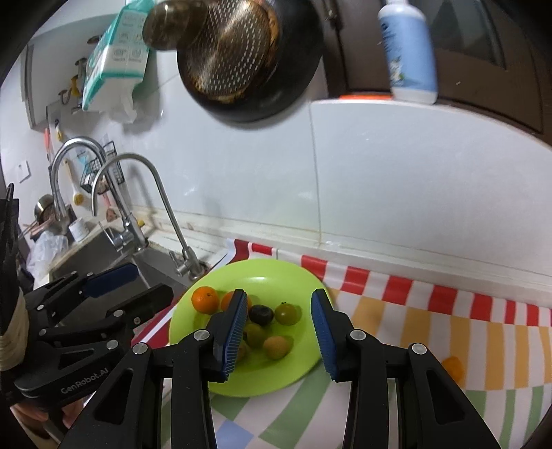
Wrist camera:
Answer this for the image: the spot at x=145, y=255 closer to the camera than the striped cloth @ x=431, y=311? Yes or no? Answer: No
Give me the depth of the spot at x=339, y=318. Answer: 9 centimeters
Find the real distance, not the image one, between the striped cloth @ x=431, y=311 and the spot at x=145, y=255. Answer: 63 centimeters
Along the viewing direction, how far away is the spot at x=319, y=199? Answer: 28 centimeters
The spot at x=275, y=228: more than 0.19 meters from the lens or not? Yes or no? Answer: Yes
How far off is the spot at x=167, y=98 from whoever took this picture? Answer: 30 centimeters
